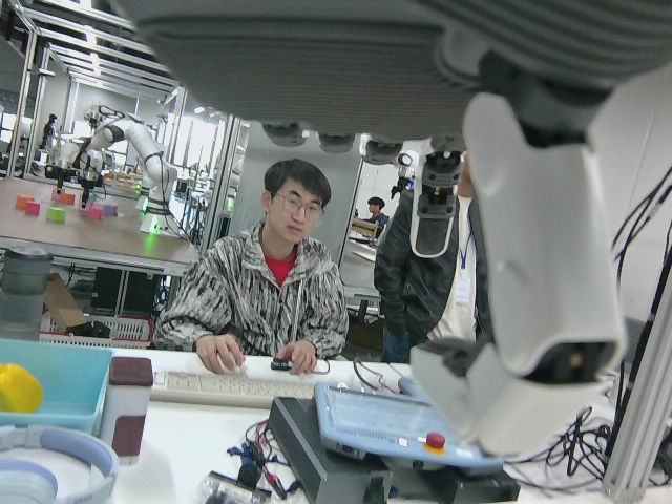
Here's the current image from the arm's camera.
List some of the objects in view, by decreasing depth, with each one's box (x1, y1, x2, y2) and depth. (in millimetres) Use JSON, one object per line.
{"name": "colored cube", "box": [25, 201, 41, 216], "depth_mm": 2493}
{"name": "colored cube", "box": [46, 207, 66, 224], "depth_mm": 2451}
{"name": "white keyboard", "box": [150, 372, 314, 408], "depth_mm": 970}
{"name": "light blue plastic bin", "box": [0, 338, 112, 435], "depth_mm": 798}
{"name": "blue tablet controller", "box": [315, 383, 504, 469], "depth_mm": 784}
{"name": "yellow fruit", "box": [0, 363, 43, 413], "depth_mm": 690}
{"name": "blue headphones", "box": [0, 425, 119, 504], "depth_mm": 519}

